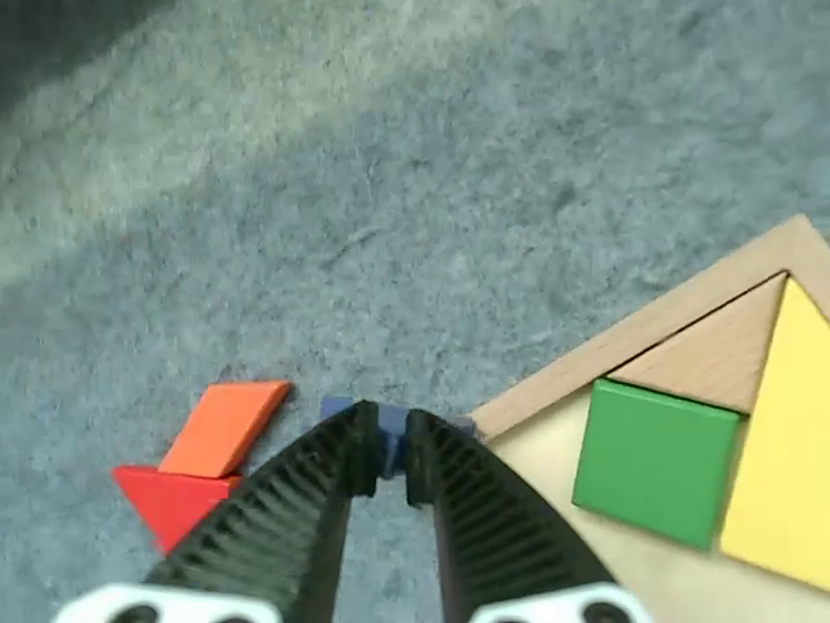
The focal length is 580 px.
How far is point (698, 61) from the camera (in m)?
0.154
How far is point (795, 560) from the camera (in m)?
0.137
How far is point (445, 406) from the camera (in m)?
0.188
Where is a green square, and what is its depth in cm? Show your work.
Pixel: (655, 457)
Edge pixels: (637, 525), (670, 396)
Size in pixels = √((670 − 637)² + (525 − 396)²) = 133 px
Real size ≈ 3.5 cm
Distance from the camera = focal length × real size / size in pixels = 580 × 3.5 / 133 = 15.3 cm
